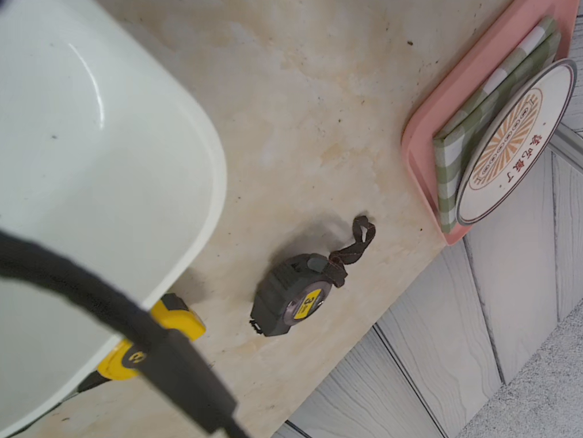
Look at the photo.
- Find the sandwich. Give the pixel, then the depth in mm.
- I can't spot any sandwich.
- Find the checked cloth. Give the pixel, then the depth in mm.
- (447,180), 368 mm
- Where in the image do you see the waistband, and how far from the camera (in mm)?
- The camera can't see the waistband from here.
